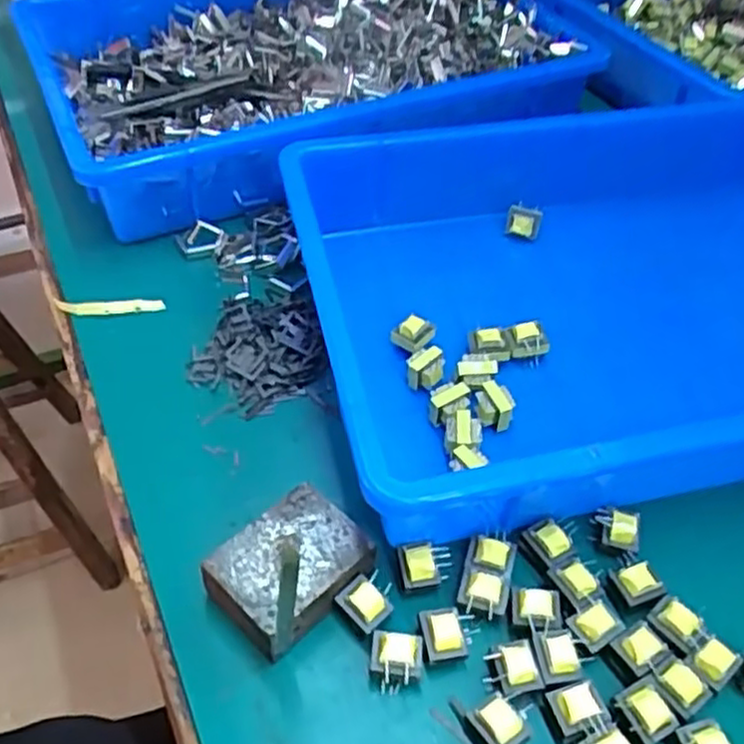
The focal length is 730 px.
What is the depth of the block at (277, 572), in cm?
29.5
